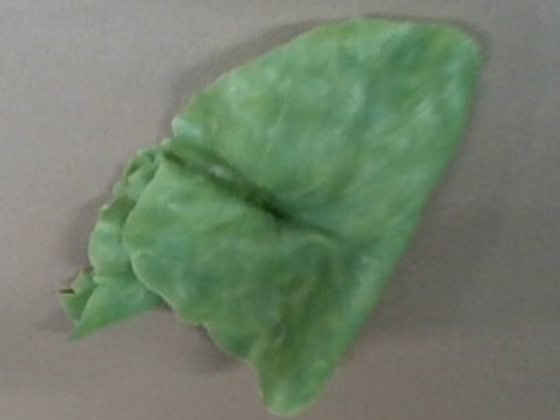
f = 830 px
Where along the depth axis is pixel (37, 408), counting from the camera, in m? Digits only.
0.278
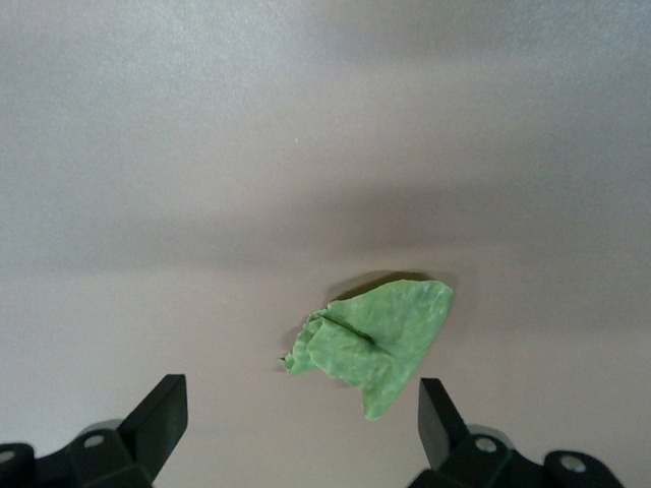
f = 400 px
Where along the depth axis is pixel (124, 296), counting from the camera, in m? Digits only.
0.290
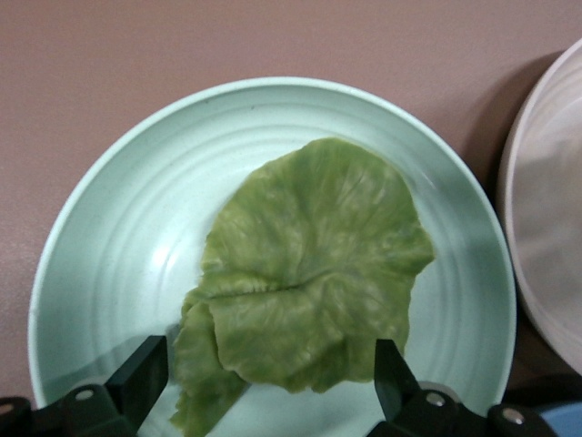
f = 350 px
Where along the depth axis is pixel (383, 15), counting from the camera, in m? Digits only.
0.183
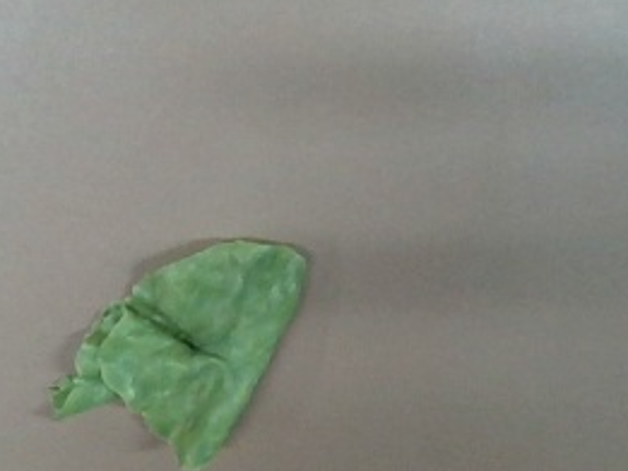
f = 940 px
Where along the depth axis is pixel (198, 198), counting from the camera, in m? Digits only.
0.450
